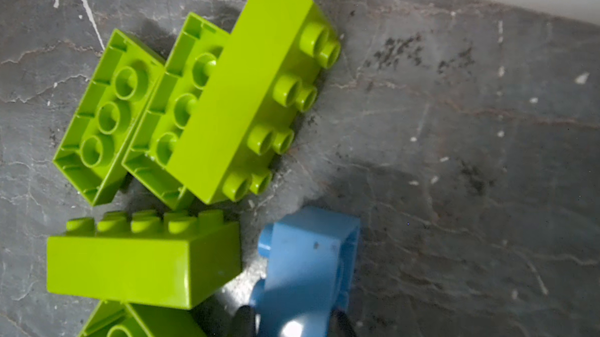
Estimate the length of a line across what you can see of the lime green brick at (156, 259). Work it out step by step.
True size ≈ 7.0 cm
Endpoints: (46, 260), (240, 259)
Size in pixels = sqrt((240 - 46)^2 + (260 - 259)^2) = 194 px
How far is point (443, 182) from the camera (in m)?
0.11
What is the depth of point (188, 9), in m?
0.15
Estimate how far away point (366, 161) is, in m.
0.12
